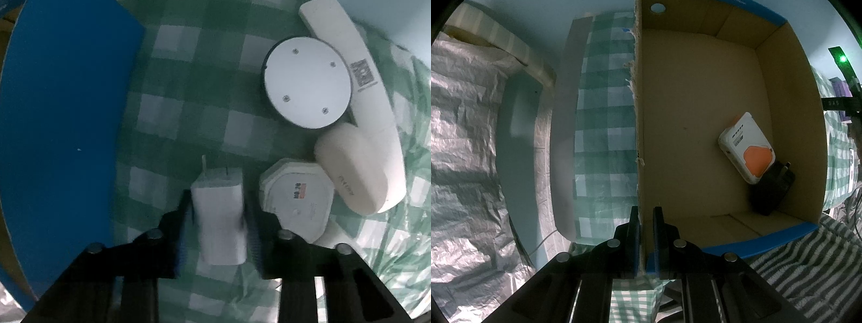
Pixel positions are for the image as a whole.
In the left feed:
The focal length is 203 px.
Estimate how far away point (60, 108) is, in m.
0.080
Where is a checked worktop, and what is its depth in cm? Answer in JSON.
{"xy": [193, 72], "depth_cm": 14.1}
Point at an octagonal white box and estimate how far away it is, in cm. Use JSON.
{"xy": [296, 195], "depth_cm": 12.2}
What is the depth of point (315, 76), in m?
0.105
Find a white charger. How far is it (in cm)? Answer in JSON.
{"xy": [222, 218], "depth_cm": 10.2}
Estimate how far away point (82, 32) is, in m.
0.077
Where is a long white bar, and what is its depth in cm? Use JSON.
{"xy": [353, 65], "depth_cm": 11.4}
